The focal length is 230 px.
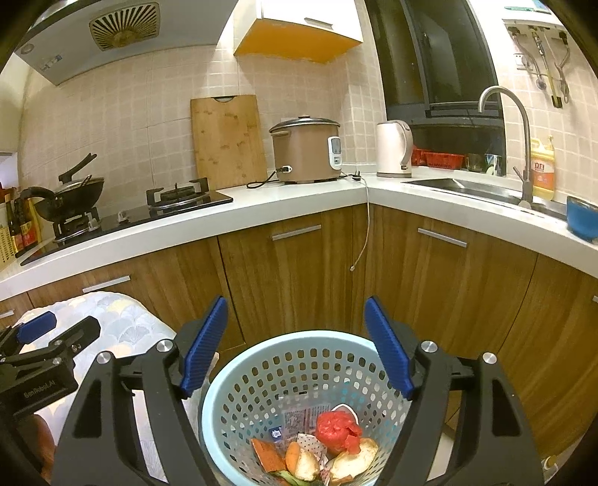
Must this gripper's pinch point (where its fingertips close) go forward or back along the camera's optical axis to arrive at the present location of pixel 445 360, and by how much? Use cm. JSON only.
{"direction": "back", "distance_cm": 7.0}

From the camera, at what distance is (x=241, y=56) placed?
82.6cm

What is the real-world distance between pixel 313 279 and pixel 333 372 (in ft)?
1.11

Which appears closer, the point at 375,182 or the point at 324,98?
the point at 375,182

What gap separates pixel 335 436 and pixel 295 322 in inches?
17.03

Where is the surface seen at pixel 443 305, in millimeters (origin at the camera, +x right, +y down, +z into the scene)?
(376, 161, 498)

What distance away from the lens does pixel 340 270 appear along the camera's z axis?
0.70 meters

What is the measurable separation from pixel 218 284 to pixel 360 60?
127.0cm

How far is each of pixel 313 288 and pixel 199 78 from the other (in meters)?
1.02

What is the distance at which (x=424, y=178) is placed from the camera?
80.9 centimetres

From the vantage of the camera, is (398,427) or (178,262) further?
(178,262)

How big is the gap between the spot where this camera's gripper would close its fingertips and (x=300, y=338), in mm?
231

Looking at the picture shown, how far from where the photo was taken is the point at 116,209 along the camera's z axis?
30.50 inches

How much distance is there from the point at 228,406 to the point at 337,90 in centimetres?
132.8

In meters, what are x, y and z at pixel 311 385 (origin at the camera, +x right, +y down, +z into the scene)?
(0.024, 0.253, 0.355)

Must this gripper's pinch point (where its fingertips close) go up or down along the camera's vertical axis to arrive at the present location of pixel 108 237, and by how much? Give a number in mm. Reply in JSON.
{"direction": "up", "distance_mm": 50}

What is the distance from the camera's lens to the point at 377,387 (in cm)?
28.3

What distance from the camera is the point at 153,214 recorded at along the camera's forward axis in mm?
506

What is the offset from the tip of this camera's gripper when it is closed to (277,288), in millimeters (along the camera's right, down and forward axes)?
(-56, 84, 482)

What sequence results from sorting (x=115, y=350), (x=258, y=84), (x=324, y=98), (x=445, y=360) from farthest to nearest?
(x=324, y=98), (x=258, y=84), (x=115, y=350), (x=445, y=360)

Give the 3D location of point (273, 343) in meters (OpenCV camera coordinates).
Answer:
(-0.037, 0.151, 0.325)

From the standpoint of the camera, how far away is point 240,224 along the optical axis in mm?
501

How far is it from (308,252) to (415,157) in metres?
0.81

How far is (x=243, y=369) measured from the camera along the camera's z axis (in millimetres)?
292

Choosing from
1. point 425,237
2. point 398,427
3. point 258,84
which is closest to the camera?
point 398,427

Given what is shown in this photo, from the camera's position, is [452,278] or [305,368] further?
[452,278]

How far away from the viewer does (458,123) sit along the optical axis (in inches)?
30.12
